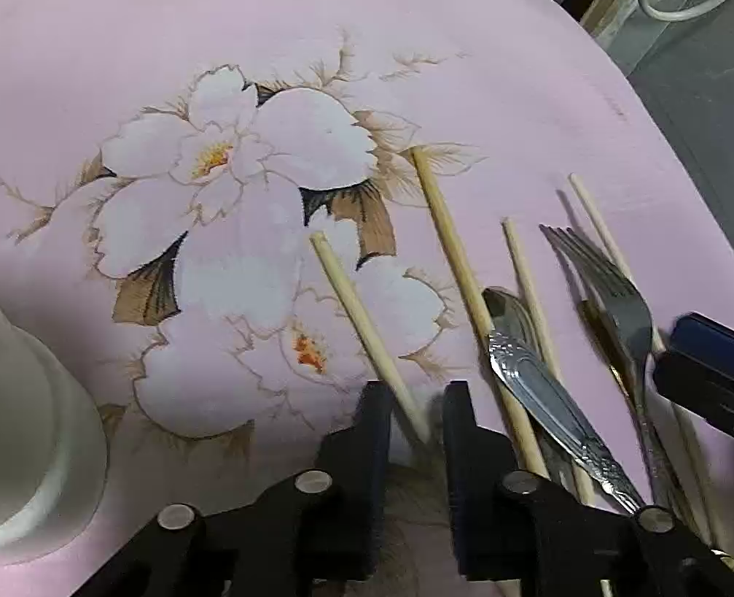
<question>What's the depth to point (708,190)? In centimeters, please.</question>
<answer>60.8 cm</answer>
<question>Is point (97,201) in front of point (194,1), as seen from the camera?</question>
<answer>Yes</answer>
<question>please estimate depth for point (168,69)
In centimeters, please.</question>
<answer>15.6 cm</answer>
<question>Which is more close to camera, point (322,237) or point (613,18)?</question>
<answer>Point (322,237)</answer>
<question>Looking at this photo, what's the depth of point (340,261)? In centimeters, please.</question>
<answer>13.8 cm</answer>
